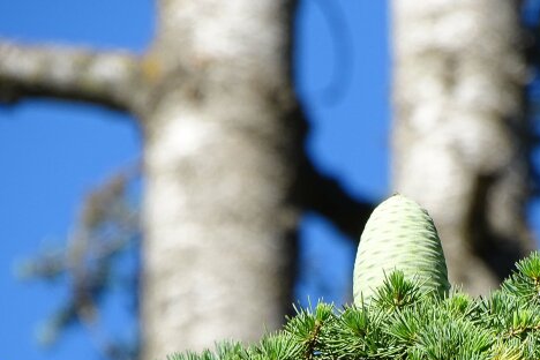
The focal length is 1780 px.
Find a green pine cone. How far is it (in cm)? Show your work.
Location: (399, 249)
Edge pixels: (354, 302), (428, 214)
Size in pixels = sqrt((428 - 354)^2 + (302 - 214)^2) = 115 px
Real size: about 6.2 cm
Distance = focal length * real size / size in pixels = 1780 * 6.2 / 115 = 96.0 cm
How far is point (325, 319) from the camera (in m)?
0.880
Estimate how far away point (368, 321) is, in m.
0.876
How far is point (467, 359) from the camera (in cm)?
85.8
